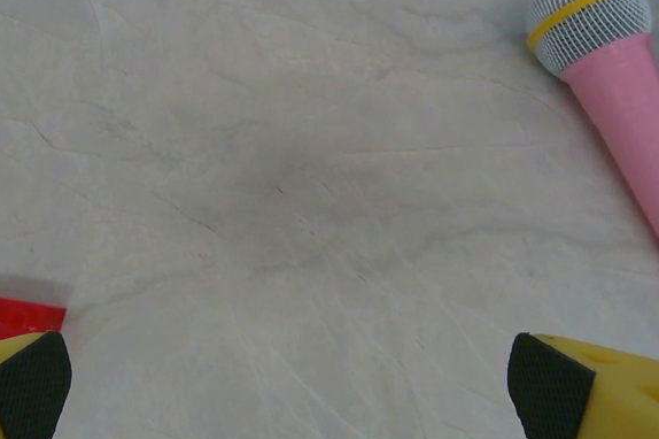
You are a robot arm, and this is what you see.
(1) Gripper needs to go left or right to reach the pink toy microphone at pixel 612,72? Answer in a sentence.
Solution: With the gripper as reference, the pink toy microphone at pixel 612,72 sits to the right.
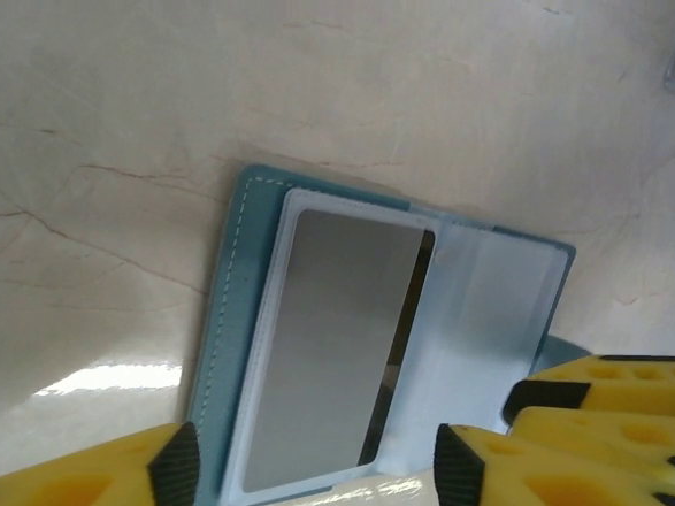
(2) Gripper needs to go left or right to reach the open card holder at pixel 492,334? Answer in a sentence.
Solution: With the gripper as reference, the open card holder at pixel 492,334 sits to the right.
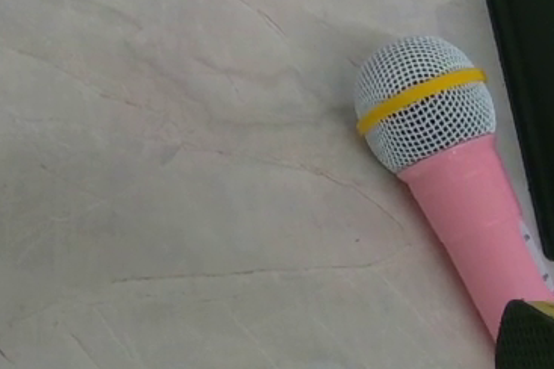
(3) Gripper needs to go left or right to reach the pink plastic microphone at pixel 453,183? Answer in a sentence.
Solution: With the gripper as reference, the pink plastic microphone at pixel 453,183 sits to the right.
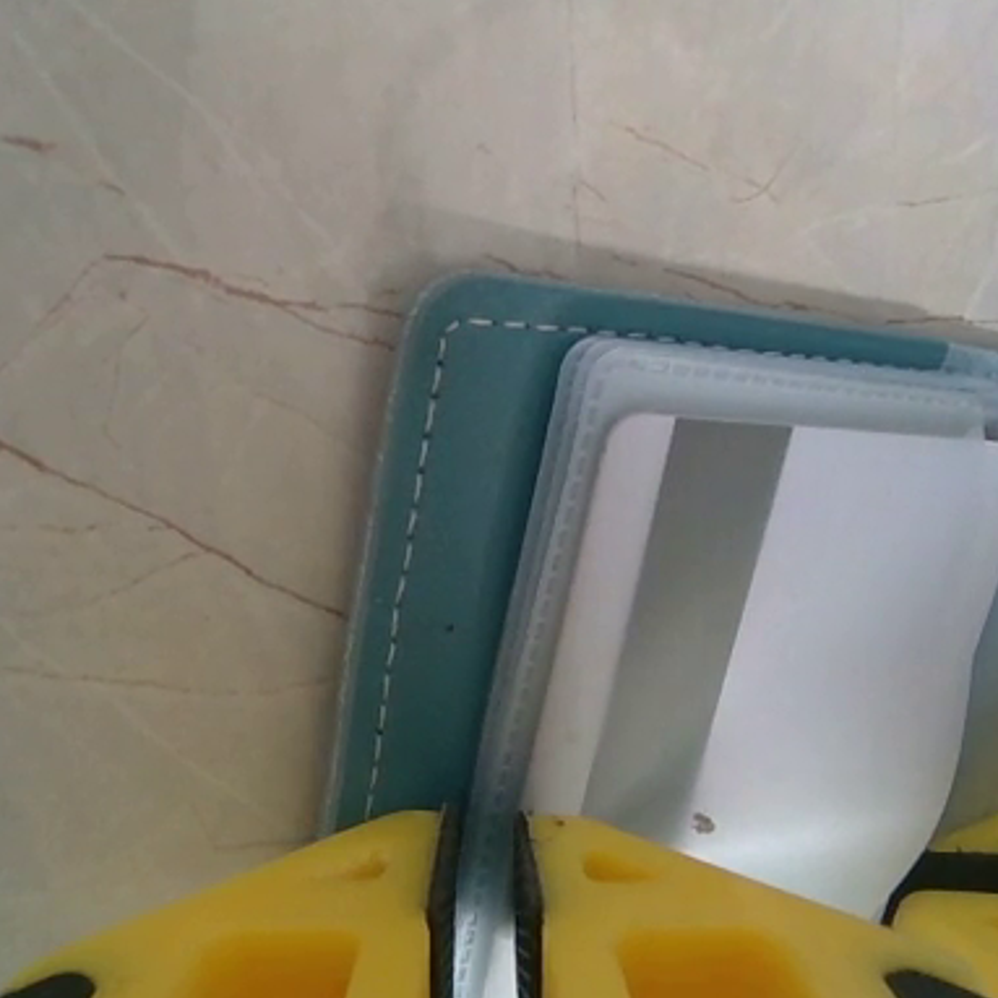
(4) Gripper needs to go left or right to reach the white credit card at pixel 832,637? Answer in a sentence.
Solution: With the gripper as reference, the white credit card at pixel 832,637 sits to the right.
